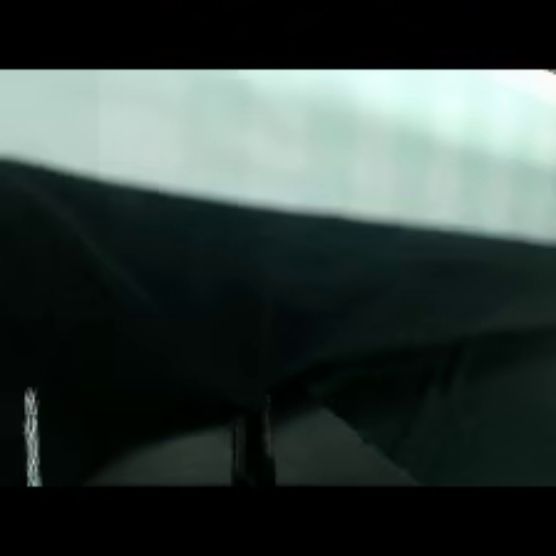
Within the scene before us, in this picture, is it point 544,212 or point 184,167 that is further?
point 544,212

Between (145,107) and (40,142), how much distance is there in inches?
1.82

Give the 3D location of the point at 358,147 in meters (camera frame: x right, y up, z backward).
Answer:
(0.055, 0.077, -0.327)

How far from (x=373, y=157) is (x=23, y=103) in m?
0.195

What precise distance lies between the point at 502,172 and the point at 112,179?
1.014ft

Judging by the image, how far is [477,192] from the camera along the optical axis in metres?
0.413

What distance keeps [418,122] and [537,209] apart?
0.573 feet

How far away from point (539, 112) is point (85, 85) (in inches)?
14.66

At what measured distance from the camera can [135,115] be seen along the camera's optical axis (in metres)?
0.237

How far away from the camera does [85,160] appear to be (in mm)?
226

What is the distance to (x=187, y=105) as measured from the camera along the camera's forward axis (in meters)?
0.253

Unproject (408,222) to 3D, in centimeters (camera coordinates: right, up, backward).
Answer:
(9.1, 4.0, -36.2)

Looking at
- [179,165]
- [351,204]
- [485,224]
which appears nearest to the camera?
[179,165]

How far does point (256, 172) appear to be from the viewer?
11.07 inches

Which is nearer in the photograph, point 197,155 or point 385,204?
point 197,155

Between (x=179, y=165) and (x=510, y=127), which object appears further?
(x=510, y=127)

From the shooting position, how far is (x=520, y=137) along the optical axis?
444 mm

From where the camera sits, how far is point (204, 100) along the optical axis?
10.15 inches

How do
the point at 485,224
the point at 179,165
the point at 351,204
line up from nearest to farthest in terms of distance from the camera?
1. the point at 179,165
2. the point at 351,204
3. the point at 485,224

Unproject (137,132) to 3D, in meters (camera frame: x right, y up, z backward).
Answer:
(-0.049, 0.062, -0.239)

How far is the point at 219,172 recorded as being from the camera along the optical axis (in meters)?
0.267

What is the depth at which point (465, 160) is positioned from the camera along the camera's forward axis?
1.307ft

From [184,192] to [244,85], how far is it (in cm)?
5.9
